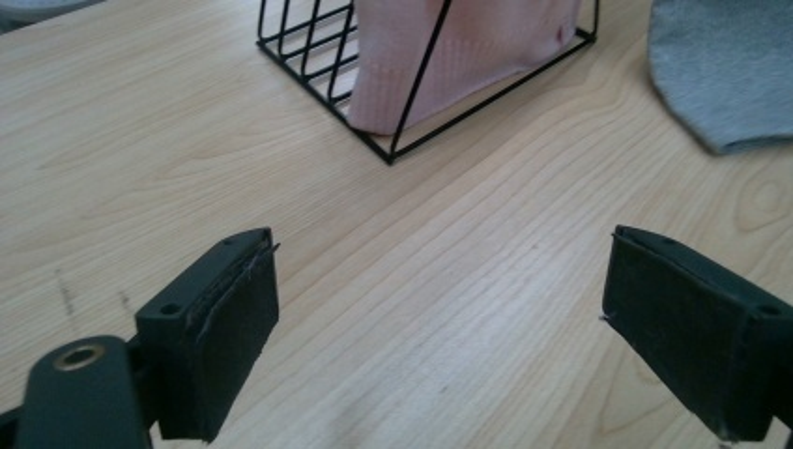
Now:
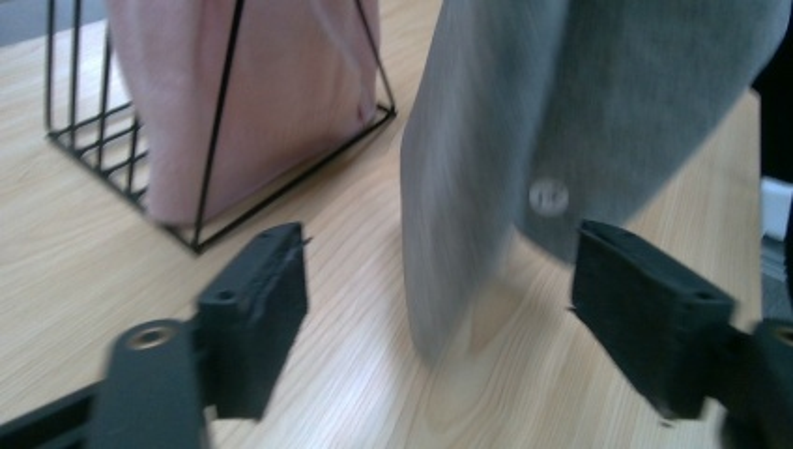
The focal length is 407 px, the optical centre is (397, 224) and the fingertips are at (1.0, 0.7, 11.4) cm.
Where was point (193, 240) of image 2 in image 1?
[391, 148]
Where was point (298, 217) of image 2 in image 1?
[490, 139]
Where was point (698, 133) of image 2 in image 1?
out of view
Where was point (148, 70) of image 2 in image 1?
out of view
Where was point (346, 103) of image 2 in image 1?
[556, 19]
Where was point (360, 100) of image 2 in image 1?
[564, 19]
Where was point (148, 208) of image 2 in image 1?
[346, 114]
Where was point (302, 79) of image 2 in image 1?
out of view
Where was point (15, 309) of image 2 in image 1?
[241, 191]
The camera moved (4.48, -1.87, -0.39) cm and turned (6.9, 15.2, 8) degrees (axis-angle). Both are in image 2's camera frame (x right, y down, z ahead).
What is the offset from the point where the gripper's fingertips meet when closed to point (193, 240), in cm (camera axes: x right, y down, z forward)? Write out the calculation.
In image 1: (391, 148)
Lens distortion: small
Corrected for the turn = (391, 148) rotated by (-6.9, -15.2, -8) degrees = (274, 205)
Shift in x = 274 − 193 = 81 px
Pixels from centre = 274 − 397 = -123 px
Depth = (focal length × move right − pixels from centre × move ahead) ÷ shift = (407 × 4.48 − (-123) × (-0.39)) ÷ 81 = (1823.36 − 47.97) ÷ 81 = 1775.39 ÷ 81 = 21.9 cm
Right of the camera = (x − centre x) × depth ÷ focal length = (193 − 397) × 21.9 ÷ 407 = -11.0 cm
Down from the camera = (y − centre y) × depth ÷ focal length = (240 − 224) × 21.9 ÷ 407 = 0.9 cm
Offset = (right, down, depth) − fingertips = (-11.0, 0.9, 21.9) − (1.0, 0.7, 11.4) = (-12.0, 0.2, 10.5) cm
Between the fingers? no
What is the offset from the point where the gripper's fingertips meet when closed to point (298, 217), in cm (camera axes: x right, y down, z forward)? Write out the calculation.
In image 1: (490, 139)
Lens distortion: small
Corrected for the turn = (490, 139) rotated by (-6.9, -15.2, -8) degrees = (371, 186)
Shift in x = 371 − 298 = 73 px
Pixels from centre = 371 − 397 = -26 px
Depth = (focal length × move right − pixels from centre × move ahead) ÷ shift = (407 × 4.48 − (-26) × (-0.39)) ÷ 73 = (1823.36 − 10.14) ÷ 73 = 1813.22 ÷ 73 = 24.8 cm
Right of the camera = (x − centre x) × depth ÷ focal length = (298 − 397) × 24.8 ÷ 407 = -6.0 cm
Down from the camera = (y − centre y) × depth ÷ focal length = (217 − 224) × 24.8 ÷ 407 = -0.4 cm
Offset = (right, down, depth) − fingertips = (-6.0, -0.4, 24.8) − (1.0, 0.7, 11.4) = (-7.0, -1.1, 13.4) cm
Between the fingers? no
